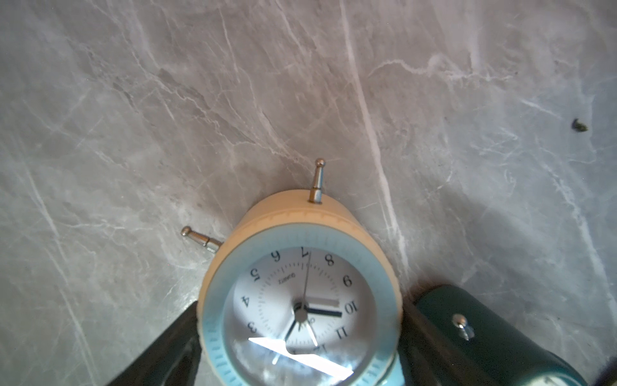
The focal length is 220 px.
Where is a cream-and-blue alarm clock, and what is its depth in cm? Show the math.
Pixel: (300, 303)
Edges: (198, 298), (391, 267)
Span in pixels = √((391 − 198)² + (298 − 267)²) = 195 px
Real span ≈ 7.6 cm
Distance = focal length × real span ÷ span in pixels = 220 × 7.6 ÷ 195 = 8.6 cm
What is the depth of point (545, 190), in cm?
13.6
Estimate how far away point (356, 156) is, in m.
0.130
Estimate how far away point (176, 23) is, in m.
0.120
